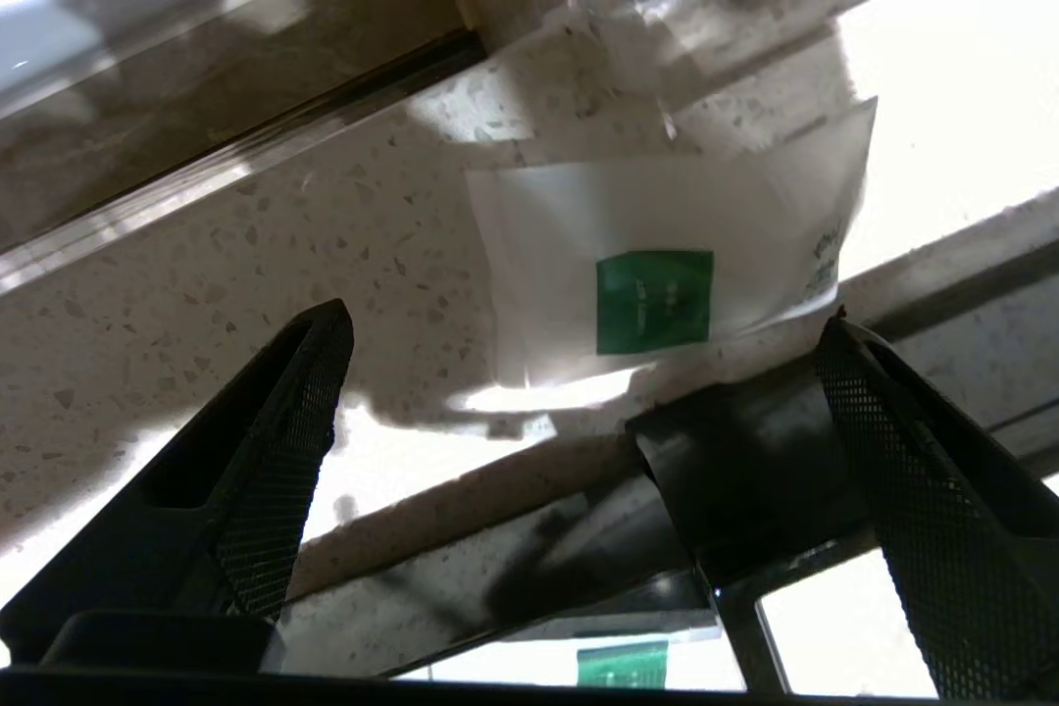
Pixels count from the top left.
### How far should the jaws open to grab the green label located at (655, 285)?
The green label located at (655, 285): about 1.0 inches.

